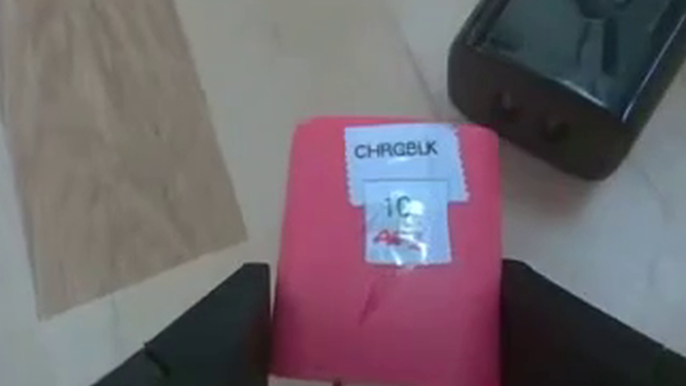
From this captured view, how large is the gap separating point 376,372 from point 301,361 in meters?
0.01

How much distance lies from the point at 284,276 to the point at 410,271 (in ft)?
0.06

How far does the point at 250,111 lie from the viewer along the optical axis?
14.4cm

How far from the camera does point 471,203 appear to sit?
0.10 metres

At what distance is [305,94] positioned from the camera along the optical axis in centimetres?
14.3

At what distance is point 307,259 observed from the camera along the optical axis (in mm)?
97

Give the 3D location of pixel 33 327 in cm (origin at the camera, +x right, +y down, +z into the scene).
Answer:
(-6.3, 2.7, 13.9)

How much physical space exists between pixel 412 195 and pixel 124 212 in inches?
2.77

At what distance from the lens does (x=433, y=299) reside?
0.10 m

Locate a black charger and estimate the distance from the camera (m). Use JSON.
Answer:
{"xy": [599, 18], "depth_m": 0.103}

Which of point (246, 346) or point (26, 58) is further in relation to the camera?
point (26, 58)

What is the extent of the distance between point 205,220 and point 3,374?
5.1cm

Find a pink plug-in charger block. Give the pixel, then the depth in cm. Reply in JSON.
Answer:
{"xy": [388, 252], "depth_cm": 9.6}

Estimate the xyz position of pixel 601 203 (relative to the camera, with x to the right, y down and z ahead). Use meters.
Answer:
(0.047, 0.002, 0.128)

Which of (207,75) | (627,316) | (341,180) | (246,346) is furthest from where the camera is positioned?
(207,75)

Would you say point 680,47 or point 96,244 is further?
point 96,244

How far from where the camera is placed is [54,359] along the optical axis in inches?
5.36

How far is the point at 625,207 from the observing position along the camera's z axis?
0.13 m

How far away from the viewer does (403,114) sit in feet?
0.45
